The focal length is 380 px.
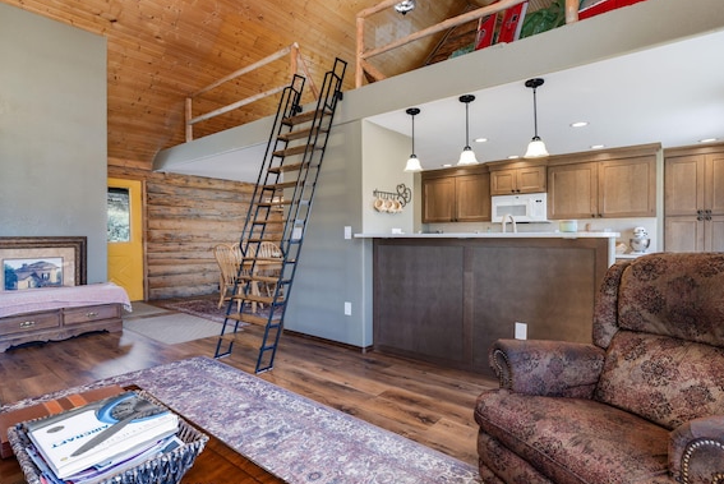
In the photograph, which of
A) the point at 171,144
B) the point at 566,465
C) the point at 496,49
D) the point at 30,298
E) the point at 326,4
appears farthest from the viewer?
the point at 171,144

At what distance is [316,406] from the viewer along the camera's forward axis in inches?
96.1

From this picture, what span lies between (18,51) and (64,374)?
3.62 m

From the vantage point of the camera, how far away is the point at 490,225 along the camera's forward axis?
6235 millimetres

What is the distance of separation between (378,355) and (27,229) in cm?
410

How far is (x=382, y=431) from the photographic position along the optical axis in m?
2.16

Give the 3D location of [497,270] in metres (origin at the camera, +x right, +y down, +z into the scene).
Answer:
(1.07, 0.22, 3.11)

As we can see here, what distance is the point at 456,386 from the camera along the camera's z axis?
9.44 ft

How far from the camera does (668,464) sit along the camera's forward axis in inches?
43.0

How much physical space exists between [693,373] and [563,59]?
2083 millimetres

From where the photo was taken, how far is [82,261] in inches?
176

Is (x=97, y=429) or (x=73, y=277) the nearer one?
(x=97, y=429)

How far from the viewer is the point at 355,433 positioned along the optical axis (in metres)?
2.11

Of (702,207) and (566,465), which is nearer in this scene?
(566,465)

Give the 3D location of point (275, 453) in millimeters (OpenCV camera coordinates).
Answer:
(-435, 1059, 1899)

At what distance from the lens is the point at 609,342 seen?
178 centimetres

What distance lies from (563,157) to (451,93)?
3.13 m

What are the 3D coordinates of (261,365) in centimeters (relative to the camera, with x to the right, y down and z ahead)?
(-86, 105, 321)

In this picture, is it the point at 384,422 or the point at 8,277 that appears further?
the point at 8,277

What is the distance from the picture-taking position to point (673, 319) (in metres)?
1.60

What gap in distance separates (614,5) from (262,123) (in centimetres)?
357

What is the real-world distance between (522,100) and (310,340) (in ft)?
9.97

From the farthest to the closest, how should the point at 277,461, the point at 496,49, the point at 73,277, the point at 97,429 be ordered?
the point at 73,277
the point at 496,49
the point at 277,461
the point at 97,429
